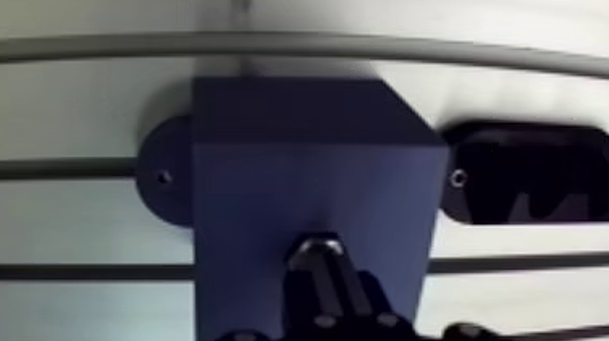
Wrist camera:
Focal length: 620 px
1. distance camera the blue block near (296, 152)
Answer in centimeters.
17.4 centimeters from the camera.
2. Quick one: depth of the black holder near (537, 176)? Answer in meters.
About 0.238 meters from the camera.
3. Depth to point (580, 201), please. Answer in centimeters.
The depth is 23.6 centimeters.
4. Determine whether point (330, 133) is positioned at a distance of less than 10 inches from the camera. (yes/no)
yes
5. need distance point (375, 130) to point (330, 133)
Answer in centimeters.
Looks like 1.5 centimeters.
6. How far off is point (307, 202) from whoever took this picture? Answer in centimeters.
Its depth is about 18.0 centimeters.
